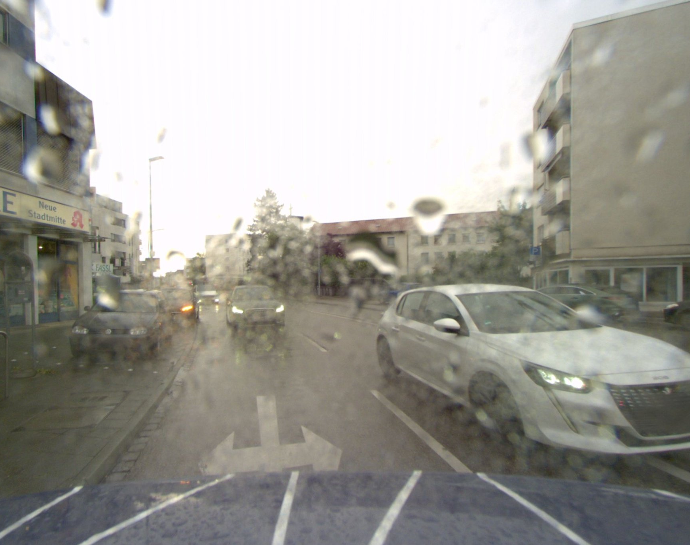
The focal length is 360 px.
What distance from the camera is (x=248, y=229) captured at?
5784 cm

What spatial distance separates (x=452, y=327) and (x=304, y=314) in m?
13.4

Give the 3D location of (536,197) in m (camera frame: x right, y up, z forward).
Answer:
(13.67, 5.40, 29.03)

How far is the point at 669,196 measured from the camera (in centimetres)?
1944

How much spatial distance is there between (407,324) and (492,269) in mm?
33040

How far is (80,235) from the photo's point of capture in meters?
13.0

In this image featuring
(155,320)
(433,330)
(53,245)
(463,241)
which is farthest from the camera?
(463,241)

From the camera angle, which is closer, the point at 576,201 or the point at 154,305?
the point at 154,305

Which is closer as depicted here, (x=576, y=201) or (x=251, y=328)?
(x=251, y=328)

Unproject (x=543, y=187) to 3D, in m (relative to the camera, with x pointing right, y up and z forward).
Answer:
(13.27, 5.76, 27.24)

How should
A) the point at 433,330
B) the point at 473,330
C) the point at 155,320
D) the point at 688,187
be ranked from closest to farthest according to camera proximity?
1. the point at 473,330
2. the point at 433,330
3. the point at 155,320
4. the point at 688,187

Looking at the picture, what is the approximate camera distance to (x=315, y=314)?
1801 centimetres

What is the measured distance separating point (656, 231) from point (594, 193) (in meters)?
3.14

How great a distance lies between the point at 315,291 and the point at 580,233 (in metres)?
28.0

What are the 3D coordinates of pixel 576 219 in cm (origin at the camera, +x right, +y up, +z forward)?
(1148, 263, 2034)

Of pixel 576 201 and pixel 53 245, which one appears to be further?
pixel 576 201

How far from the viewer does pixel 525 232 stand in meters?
35.7

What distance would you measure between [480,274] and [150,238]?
2955 cm

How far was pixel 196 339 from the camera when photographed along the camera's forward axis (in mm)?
10417

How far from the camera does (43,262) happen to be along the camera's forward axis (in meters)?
13.0

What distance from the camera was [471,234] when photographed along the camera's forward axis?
55.3m

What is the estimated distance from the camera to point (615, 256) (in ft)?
65.4

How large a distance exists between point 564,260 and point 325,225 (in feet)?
146
